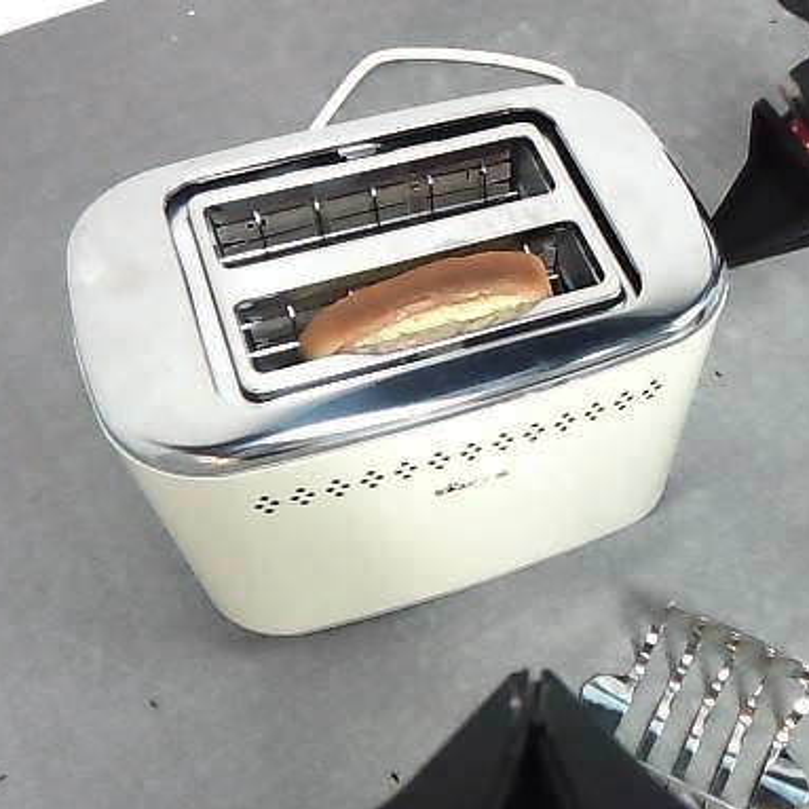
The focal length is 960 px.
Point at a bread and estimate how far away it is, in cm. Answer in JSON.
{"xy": [446, 296], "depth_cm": 35.5}
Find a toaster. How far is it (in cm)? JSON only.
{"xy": [343, 486], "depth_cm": 35.9}
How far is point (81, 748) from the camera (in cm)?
45.5
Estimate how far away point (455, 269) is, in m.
0.370
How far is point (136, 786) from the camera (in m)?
0.447
